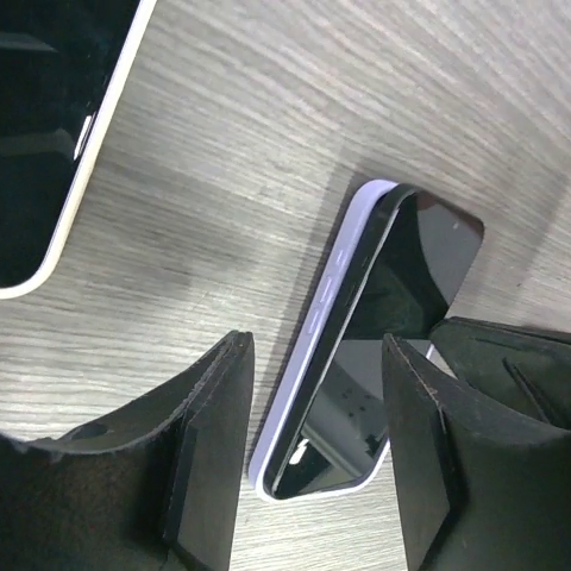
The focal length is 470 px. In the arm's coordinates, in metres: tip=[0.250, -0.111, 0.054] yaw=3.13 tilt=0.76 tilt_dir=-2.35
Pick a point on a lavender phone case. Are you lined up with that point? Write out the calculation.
Lavender phone case: at (324, 312)
Spot straight below the gripper: (255, 302)
Gap right in the image ≈ 0.026 m
Gap up in the image ≈ -0.008 m
Image right, in the arm's axes = (cos(yaw), sin(yaw)) = (cos(3.13), sin(3.13)) = (-1.000, 0.012)
Image up, in the arm's axes = (-sin(yaw), cos(yaw)) = (-0.012, -1.000)
Move = gap right × image right + gap up × image up = 0.026 × (-1.000, 0.012) + (-0.008) × (-0.012, -1.000) = (-0.026, 0.008) m
Goal = tip + move = (0.250, -0.111) + (-0.026, 0.008) = (0.224, -0.103) m
Distance to move = √((-0.026)² + 0.008²) = 0.027 m
Lined up (within 0.02 m)? 0.027 ≥ 0.02, so no
